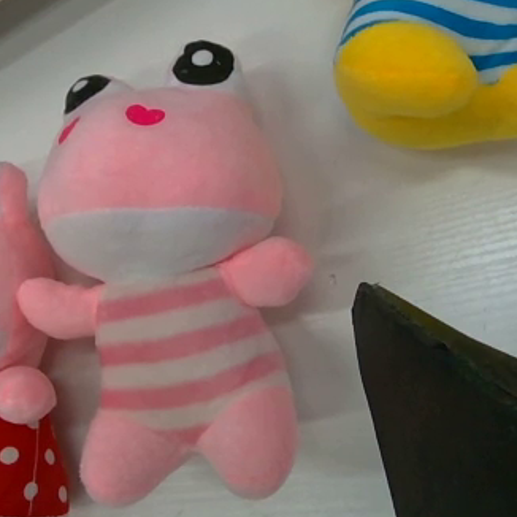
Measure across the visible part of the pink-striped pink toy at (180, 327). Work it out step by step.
Real size: about 20.1 cm
Opposite edges: (93, 76), (238, 494)
Apparent size = sqrt((238 - 93)^2 + (494 - 76)^2) = 442 px
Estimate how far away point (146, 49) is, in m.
0.356
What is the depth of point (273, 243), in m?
0.249
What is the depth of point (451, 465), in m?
0.094
